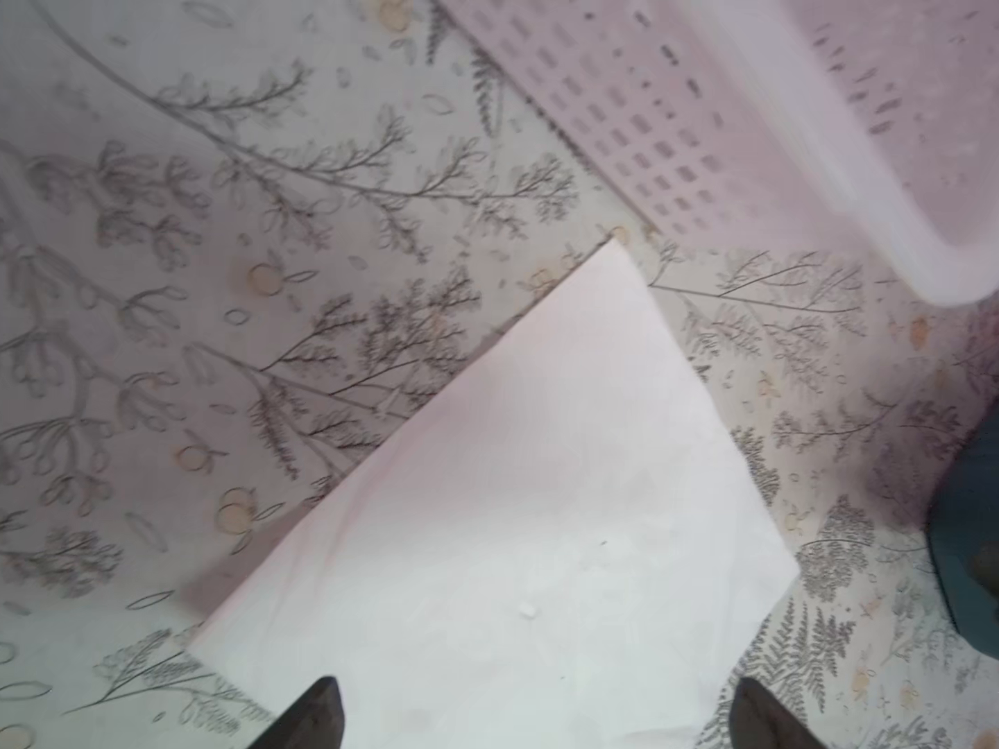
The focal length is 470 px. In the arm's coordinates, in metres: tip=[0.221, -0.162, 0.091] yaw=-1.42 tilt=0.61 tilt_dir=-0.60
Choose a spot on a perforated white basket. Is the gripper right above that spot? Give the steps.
Perforated white basket: pixel (814, 123)
Going straight down, the gripper lands at: (432, 579)
Offset right in the image ≈ 0.051 m
Offset up in the image ≈ 0.108 m
Image right, in the arm's axes = (cos(yaw), sin(yaw)) = (cos(-1.42), sin(-1.42)) = (0.150, -0.989)
Image up, in the arm's axes = (-sin(yaw), cos(yaw)) = (0.989, 0.150)
Move = offset right * image right + offset up * image up = 0.051 * (0.150, -0.989) + 0.108 * (0.989, 0.150) = (0.114, -0.034) m
New position = tip + move = (0.221, -0.162) + (0.114, -0.034) = (0.335, -0.196) m
Length of the move = sqrt(0.114^2 + (-0.034)^2) = 0.119 m
Lined up (within 0.02 m)? 0.119 >= 0.02, so no
